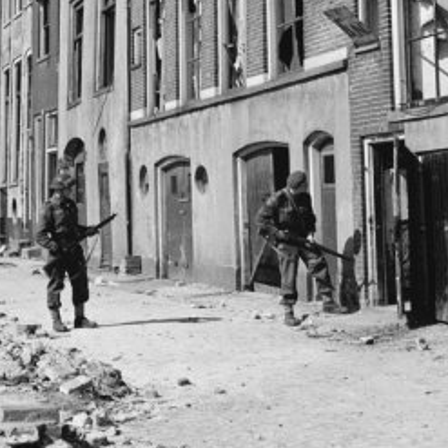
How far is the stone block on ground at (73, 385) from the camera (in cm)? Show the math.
Opposite edges: (59, 386), (92, 384)
Real span ≈ 26.0 cm
Span in the image = √((92 - 59)² + (386 - 384)²) = 33 px
Focal length ≈ 1200 px
Distance from the camera = focal length × real span / span in the image = 1200 × 26.0 / 33 = 945.5 cm
